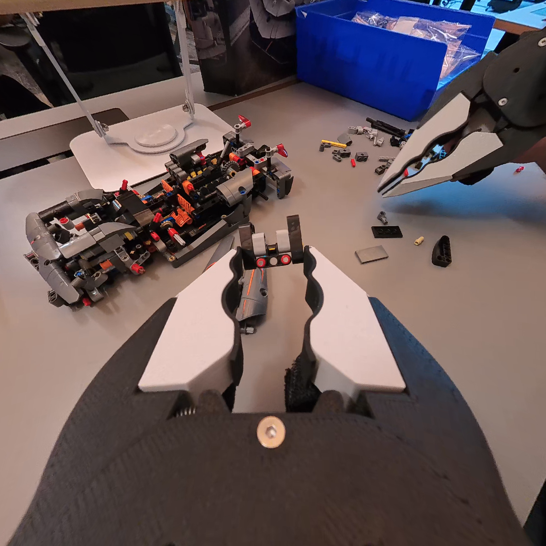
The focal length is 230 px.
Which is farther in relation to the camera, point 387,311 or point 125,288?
point 125,288

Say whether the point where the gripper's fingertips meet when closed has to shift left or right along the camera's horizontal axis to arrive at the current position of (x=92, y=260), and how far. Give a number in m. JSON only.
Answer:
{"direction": "left", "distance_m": 0.178}

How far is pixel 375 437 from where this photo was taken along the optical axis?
0.048 metres

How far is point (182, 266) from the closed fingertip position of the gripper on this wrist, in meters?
0.129

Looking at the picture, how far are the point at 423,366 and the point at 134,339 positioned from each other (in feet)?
0.294

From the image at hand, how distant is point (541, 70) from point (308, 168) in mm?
220

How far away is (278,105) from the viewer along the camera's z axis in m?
0.431

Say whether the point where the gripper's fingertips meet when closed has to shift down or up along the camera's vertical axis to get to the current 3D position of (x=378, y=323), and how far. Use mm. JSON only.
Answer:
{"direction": "down", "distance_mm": 33}

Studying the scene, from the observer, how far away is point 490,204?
0.296m

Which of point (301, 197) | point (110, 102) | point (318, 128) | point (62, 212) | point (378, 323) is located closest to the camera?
point (378, 323)

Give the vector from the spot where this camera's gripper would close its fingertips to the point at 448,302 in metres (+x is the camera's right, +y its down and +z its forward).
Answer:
(0.170, 0.044, 0.070)

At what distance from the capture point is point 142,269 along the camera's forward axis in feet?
0.710

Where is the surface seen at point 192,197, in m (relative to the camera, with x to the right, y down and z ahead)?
(-0.084, -0.078, 0.237)

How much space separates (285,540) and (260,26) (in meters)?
0.594

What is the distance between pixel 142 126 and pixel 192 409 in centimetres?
44.0

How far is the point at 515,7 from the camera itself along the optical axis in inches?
142.72

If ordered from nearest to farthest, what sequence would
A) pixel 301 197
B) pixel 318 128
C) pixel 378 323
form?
pixel 378 323 → pixel 301 197 → pixel 318 128

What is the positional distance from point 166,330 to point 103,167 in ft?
1.159

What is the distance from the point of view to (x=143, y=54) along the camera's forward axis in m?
0.903

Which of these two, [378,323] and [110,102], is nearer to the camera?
[378,323]

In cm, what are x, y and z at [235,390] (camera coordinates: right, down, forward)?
(-2.9, 9.1, 17.8)

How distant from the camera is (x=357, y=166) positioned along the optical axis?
0.335 meters

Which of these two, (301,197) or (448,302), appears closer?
(448,302)

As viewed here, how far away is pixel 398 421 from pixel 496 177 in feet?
1.410

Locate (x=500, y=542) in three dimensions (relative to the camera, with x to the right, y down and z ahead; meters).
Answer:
(0.038, 0.046, 0.039)

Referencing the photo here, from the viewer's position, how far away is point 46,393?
17.6 cm

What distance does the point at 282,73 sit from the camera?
1.601 feet
